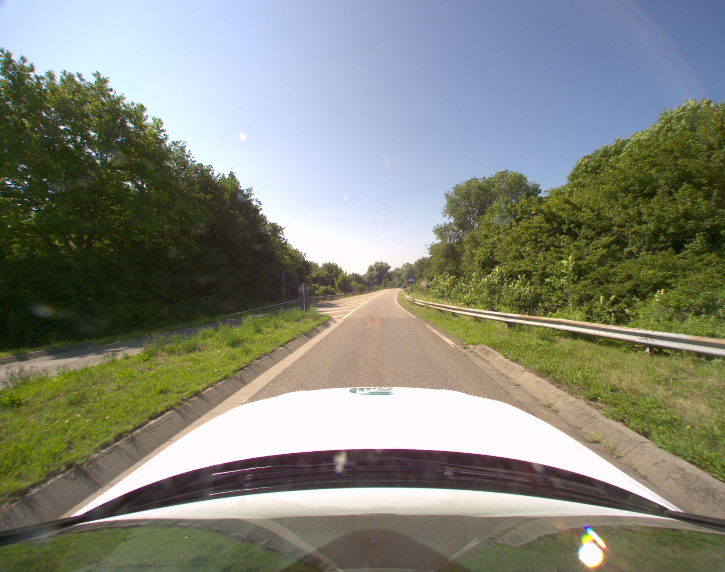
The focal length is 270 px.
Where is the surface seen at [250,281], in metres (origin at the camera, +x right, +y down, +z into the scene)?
(-11.25, -0.23, 26.00)

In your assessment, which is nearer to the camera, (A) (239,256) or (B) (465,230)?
(A) (239,256)

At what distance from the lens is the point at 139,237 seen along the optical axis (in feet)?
51.8

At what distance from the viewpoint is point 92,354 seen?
7527 millimetres

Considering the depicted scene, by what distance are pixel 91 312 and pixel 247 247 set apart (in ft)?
46.6

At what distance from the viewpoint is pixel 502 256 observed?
18544 millimetres

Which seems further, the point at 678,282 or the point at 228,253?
the point at 228,253

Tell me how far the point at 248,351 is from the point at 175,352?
155 cm

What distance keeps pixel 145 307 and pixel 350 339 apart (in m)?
15.1

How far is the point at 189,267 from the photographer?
66.6ft

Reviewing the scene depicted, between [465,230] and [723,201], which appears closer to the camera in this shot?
[723,201]

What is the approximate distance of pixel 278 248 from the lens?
94.2ft

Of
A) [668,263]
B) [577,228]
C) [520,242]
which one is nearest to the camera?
[668,263]

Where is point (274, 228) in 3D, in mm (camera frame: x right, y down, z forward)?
(-9769, -5770, 28564)

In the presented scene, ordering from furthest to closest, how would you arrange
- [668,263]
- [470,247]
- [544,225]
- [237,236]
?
[470,247] → [237,236] → [544,225] → [668,263]

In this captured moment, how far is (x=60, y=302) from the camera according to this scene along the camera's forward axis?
1231 cm

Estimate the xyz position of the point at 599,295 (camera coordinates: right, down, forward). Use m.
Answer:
(8.84, 0.42, 10.34)

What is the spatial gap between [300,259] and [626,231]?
108ft

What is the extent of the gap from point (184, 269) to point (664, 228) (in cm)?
2686

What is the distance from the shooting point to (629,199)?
1153 cm

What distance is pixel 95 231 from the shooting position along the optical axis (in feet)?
43.4

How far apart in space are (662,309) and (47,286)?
23342 millimetres

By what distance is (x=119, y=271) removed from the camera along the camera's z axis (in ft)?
52.6
